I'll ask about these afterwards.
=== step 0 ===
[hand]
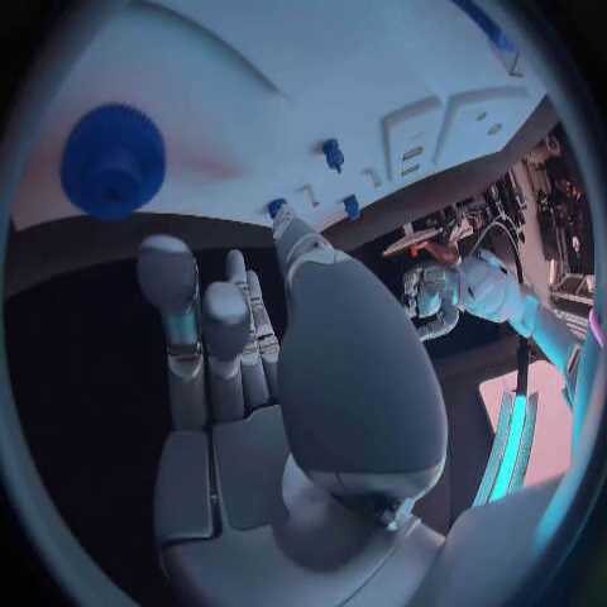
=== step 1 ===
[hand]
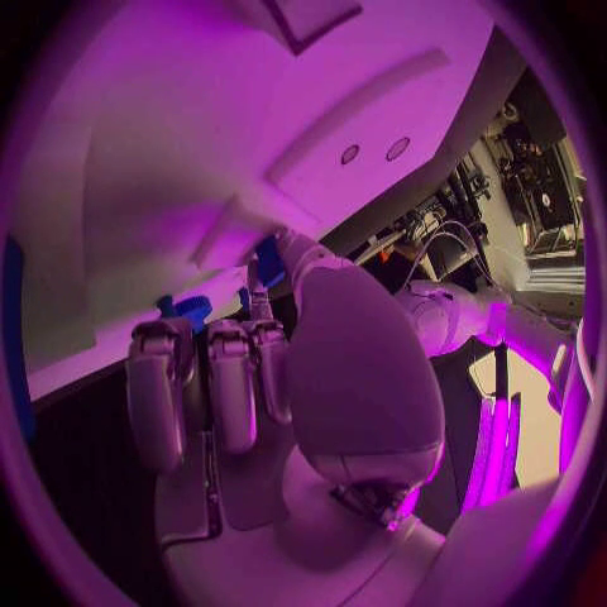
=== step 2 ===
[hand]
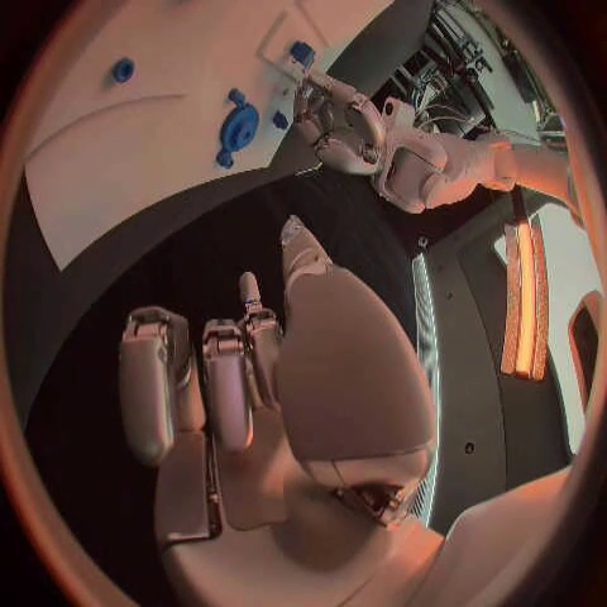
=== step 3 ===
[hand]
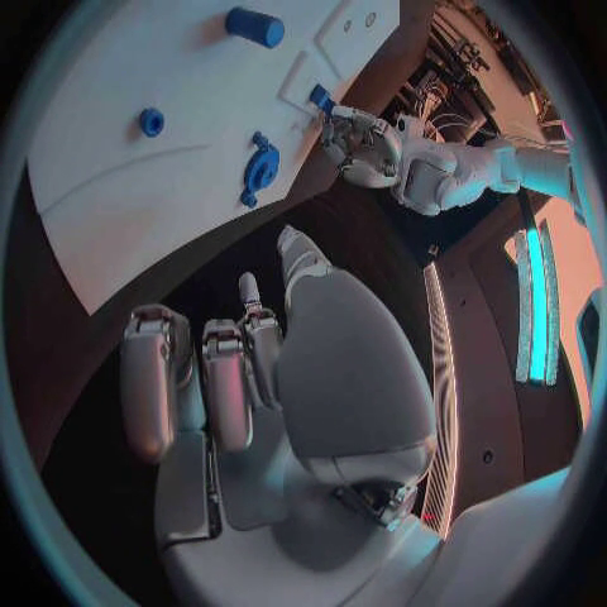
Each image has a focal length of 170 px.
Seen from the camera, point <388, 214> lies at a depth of 206 centimeters.
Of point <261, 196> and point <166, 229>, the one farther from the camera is point <261, 196>.
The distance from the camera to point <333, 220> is 138 centimeters.
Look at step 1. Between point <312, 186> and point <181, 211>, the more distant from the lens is point <312, 186>.
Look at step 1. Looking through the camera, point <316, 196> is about 11 centimeters away.
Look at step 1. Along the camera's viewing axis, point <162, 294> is 10 centimeters out.
